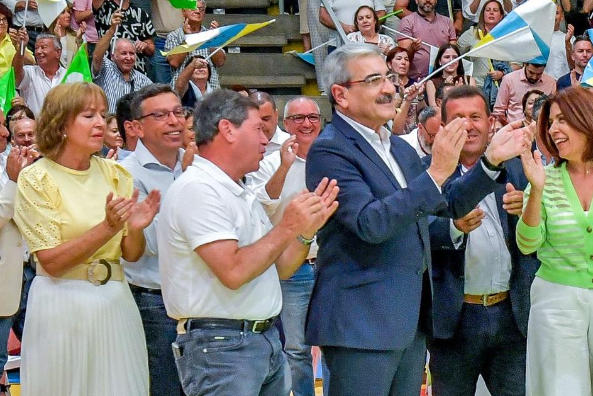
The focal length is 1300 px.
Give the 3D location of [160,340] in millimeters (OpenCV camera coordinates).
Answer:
(-555, 583, 5346)

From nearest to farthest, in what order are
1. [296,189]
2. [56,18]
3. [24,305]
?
1. [296,189]
2. [24,305]
3. [56,18]

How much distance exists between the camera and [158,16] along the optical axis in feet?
43.4

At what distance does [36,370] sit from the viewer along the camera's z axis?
4.81 m

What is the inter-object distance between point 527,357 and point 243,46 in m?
9.73

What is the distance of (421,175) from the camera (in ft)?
14.3

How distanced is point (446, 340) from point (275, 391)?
123 cm

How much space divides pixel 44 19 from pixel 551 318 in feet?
19.3

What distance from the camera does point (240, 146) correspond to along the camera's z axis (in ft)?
14.2

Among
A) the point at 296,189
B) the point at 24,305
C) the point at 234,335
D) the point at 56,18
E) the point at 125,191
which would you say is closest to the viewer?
the point at 234,335

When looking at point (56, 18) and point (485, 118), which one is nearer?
point (485, 118)

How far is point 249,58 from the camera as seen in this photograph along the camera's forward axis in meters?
13.8

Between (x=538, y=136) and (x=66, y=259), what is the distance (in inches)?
74.0

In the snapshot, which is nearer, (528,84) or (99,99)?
(99,99)

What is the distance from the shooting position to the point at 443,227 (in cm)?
506

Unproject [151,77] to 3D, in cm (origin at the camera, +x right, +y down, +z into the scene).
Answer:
(-134, -112, 1240)

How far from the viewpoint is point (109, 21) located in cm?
1242

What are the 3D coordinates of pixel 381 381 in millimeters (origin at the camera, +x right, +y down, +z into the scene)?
(289, 628, 4425)

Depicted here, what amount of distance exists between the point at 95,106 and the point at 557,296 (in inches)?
72.9

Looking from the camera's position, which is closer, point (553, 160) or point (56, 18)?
point (553, 160)

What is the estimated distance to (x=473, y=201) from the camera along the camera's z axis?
182 inches

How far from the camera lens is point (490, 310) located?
5.34 meters

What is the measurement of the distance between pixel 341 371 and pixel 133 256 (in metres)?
1.00
